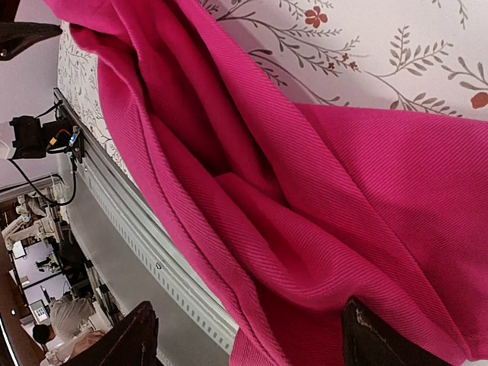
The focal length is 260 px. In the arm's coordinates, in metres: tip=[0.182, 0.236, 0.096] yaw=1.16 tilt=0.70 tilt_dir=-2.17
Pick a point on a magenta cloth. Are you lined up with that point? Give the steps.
Magenta cloth: at (300, 209)
Going straight down, the gripper lands at: (248, 314)
Gap right in the image ≈ -0.007 m (measured parallel to the ground, though from here the point appears right of the landing spot)
Gap up in the image ≈ 0.025 m
Image right, in the arm's axes = (cos(yaw), sin(yaw)) = (cos(1.16), sin(1.16)) = (0.399, 0.917)
Image up, in the arm's axes = (-sin(yaw), cos(yaw)) = (-0.917, 0.399)
Move = gap right × image right + gap up × image up = -0.007 × (0.399, 0.917) + 0.025 × (-0.917, 0.399) = (-0.026, 0.004) m
Goal = tip + move = (0.182, 0.236) + (-0.026, 0.004) = (0.156, 0.240) m
Length of the move = √((-0.026)² + 0.004²) = 0.026 m
Lined up (within 0.02 m)? 0.026 ≥ 0.02, so no
